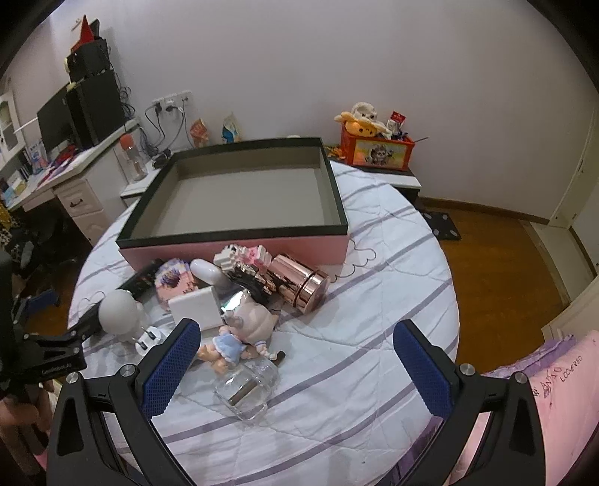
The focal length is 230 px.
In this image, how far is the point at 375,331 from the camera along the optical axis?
211 millimetres

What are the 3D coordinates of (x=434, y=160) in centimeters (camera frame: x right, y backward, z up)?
(87.7, -117.3, 60.4)

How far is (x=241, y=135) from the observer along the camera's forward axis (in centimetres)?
109.9

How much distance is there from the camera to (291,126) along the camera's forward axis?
1074mm

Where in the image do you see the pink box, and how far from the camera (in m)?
(187,250), 0.240 m

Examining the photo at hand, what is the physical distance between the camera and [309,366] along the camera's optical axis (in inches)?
7.57

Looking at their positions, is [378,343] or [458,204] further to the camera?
[458,204]

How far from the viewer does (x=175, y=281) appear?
0.23 metres

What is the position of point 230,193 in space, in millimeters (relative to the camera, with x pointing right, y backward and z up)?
(-105, -355, 103)

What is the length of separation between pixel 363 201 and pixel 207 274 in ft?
0.81

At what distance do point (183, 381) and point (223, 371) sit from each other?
0.05 metres

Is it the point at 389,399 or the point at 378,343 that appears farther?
the point at 378,343

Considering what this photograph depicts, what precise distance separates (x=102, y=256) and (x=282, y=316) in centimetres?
31.3

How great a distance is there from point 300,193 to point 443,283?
0.797 ft

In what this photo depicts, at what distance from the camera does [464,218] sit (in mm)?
1391

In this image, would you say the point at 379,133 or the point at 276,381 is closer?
the point at 276,381

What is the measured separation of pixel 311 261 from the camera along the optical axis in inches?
10.26

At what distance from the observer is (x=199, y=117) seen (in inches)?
39.06
